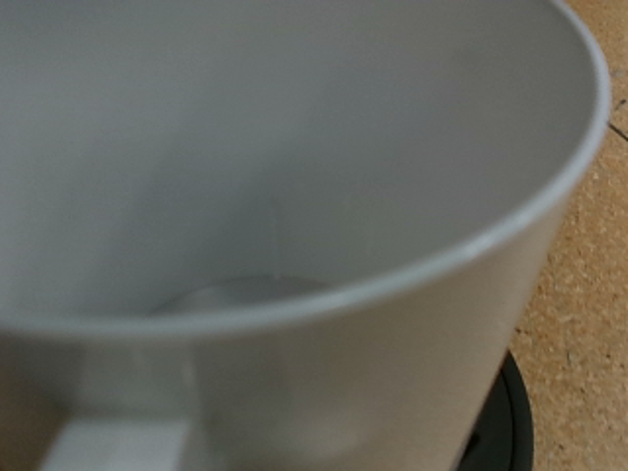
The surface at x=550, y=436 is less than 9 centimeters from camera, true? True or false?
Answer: false
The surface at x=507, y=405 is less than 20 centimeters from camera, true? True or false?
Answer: true
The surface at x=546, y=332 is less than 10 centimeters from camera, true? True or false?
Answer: false
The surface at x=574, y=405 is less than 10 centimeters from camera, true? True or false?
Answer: false
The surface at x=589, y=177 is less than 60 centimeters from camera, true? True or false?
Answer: true
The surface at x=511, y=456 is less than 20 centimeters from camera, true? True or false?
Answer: true
